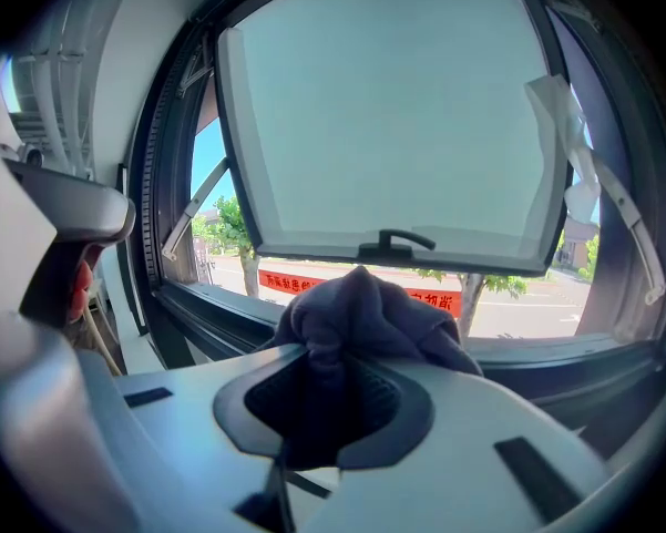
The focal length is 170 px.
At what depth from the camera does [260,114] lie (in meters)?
0.32

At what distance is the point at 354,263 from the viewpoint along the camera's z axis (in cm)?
40.4

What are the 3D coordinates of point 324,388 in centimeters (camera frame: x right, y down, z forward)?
(-0.5, 7.4, 8.9)

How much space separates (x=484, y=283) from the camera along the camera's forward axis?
103.12 inches

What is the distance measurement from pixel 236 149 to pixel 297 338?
0.53 m

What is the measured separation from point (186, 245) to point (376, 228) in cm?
46.9

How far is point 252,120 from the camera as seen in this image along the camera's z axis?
1.074ft

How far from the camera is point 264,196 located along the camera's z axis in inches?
17.18

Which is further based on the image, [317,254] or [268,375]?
[317,254]

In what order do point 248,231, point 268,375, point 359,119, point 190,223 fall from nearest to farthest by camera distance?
point 268,375 < point 359,119 < point 190,223 < point 248,231

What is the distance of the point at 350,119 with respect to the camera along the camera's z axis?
273 millimetres

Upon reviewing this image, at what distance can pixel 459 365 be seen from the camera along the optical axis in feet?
0.26

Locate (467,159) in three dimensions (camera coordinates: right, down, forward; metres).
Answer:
(0.256, -0.201, 0.233)

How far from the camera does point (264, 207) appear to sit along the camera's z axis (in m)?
0.46

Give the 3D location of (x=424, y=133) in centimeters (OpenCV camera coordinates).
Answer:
(17.6, -25.0, 24.1)

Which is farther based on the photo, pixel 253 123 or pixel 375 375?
pixel 253 123

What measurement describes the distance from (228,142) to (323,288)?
519 millimetres

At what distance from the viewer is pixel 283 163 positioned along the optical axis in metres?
0.37

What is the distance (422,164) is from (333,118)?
0.690ft

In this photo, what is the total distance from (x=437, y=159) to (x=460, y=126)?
0.08 meters

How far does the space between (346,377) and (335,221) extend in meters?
0.36

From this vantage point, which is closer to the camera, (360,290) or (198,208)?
(360,290)

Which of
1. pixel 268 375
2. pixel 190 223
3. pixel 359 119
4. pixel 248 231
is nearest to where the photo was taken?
pixel 268 375
